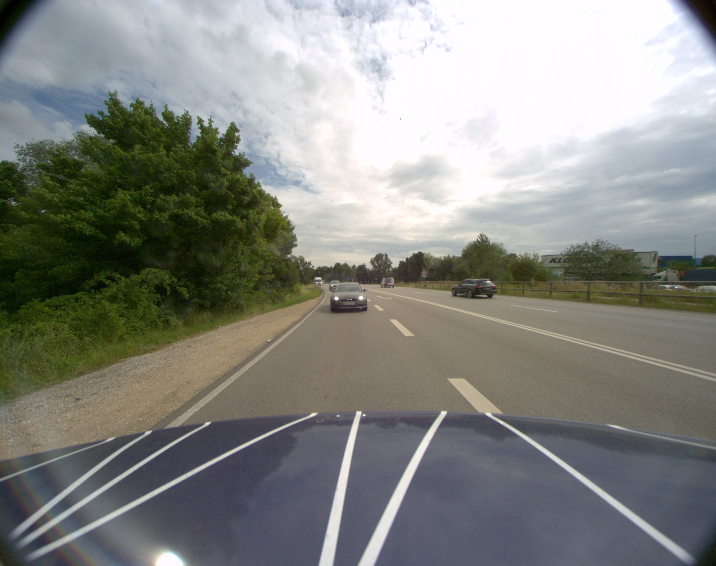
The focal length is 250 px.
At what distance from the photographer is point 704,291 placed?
13737 millimetres

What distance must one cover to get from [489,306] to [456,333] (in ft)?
25.6

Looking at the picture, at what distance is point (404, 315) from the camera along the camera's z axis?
38.1 feet

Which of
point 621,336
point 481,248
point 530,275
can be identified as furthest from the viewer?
point 481,248

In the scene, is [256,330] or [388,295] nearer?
[256,330]

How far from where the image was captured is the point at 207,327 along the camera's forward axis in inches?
418

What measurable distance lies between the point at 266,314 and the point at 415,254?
5345 cm

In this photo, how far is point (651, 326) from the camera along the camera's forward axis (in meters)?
7.74

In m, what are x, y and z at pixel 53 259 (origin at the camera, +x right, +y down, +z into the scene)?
(-10.61, -0.89, 8.72)

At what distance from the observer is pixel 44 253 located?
8591 millimetres

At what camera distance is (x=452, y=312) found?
40.0 feet

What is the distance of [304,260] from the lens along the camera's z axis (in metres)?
55.3

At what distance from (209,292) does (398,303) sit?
10976mm

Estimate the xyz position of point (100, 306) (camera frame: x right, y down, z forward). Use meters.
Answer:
(-7.02, 0.56, 6.82)

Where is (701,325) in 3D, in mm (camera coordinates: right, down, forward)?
(10477, 1226, 7702)

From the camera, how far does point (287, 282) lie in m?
24.6

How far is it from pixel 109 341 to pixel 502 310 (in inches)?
593

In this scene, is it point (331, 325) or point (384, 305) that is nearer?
point (331, 325)

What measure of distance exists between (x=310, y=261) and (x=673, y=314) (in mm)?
52113

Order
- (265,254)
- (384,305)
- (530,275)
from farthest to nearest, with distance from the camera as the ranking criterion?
(530,275) > (265,254) > (384,305)

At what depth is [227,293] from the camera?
1249 centimetres

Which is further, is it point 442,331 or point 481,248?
point 481,248

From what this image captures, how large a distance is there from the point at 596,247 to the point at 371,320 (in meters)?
29.0
